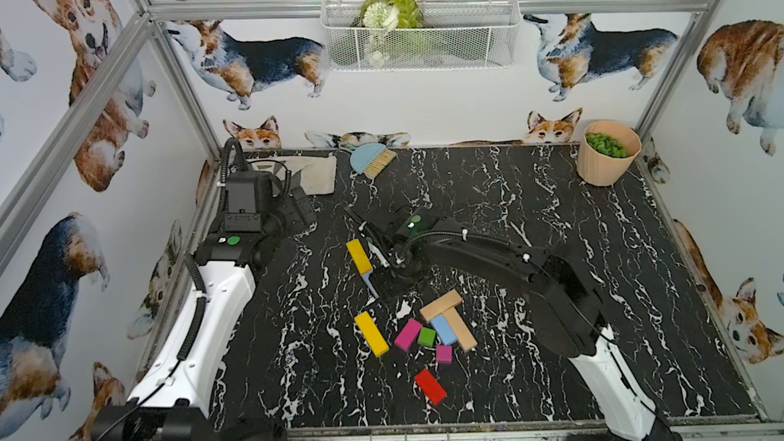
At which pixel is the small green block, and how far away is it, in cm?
(427, 336), 89.4 cm
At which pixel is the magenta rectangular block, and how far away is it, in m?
(405, 340), 0.886 m
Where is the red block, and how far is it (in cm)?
(425, 379), 84.5 cm
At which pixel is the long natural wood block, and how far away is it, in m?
(441, 305), 0.940 m
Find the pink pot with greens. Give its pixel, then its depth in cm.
(608, 150), 107.4 cm
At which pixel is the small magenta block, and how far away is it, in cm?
(444, 354), 87.5 cm
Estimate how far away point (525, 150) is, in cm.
125.0
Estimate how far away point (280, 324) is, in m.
0.920
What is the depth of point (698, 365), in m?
0.860
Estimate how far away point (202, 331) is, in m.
0.471
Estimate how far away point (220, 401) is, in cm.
82.4
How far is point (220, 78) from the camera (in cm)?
109.2
